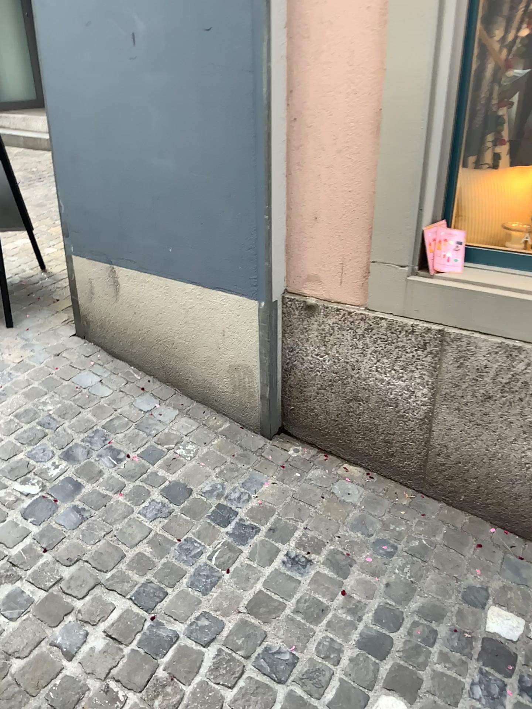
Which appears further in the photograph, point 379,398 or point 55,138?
point 55,138

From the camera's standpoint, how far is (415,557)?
6.31ft

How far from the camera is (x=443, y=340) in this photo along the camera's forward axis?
6.36 ft

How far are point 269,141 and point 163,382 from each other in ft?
3.91

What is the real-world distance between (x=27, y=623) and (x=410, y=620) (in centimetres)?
109

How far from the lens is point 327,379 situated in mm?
2242

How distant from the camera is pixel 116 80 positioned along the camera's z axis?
218 cm

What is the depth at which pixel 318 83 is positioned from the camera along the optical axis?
1849mm

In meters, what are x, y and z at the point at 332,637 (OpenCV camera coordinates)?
(0.19, 0.82, 1.65)

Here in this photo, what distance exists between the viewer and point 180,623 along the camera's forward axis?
1.66 m

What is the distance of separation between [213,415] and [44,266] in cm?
191

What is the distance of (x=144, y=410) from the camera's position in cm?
249

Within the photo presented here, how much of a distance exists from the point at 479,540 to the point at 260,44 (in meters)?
1.77

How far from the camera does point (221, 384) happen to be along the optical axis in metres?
2.46

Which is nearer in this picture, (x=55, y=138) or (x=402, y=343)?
(x=402, y=343)

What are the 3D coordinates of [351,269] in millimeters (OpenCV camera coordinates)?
(302, -271, 2041)

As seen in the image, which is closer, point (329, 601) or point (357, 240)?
point (329, 601)

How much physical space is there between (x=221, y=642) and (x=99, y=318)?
5.35 feet

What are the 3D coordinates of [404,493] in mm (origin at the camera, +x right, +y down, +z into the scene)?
(520, 545, 2191)

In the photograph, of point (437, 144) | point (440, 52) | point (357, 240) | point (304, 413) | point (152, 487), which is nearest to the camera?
point (440, 52)

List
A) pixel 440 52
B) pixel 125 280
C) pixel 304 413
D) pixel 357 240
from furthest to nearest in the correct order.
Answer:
pixel 125 280, pixel 304 413, pixel 357 240, pixel 440 52

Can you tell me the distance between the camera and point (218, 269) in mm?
2236

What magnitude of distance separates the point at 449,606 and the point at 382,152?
1.39 metres
